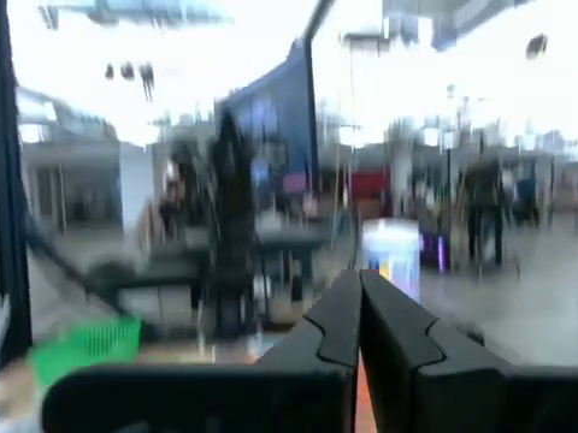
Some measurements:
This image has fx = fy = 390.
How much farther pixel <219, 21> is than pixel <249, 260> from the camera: 11.8 feet.
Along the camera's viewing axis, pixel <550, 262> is 15.0 feet out.
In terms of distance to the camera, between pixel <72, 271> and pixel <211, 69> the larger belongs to pixel <211, 69>.
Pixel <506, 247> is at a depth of 15.9 feet.
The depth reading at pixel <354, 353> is 0.2 feet.
